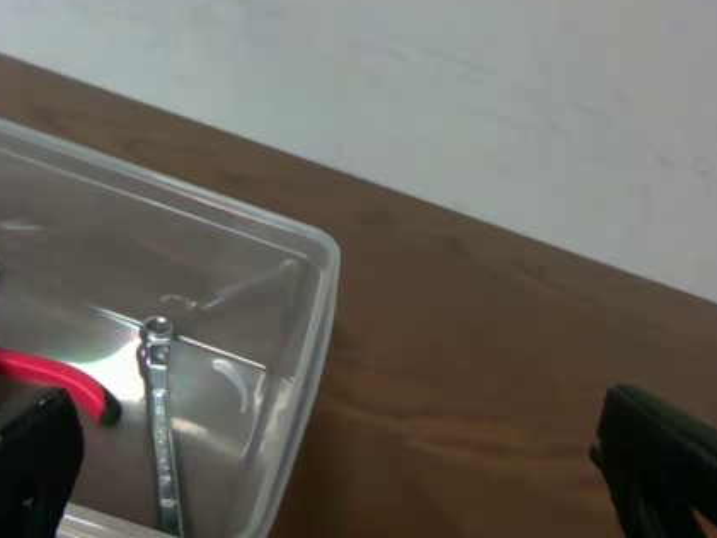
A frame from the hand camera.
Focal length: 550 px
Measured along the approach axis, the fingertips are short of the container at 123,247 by 21.1 cm.
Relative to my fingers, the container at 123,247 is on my left.
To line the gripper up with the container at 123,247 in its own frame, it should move 11.9 cm to the left and 7.0 cm down.
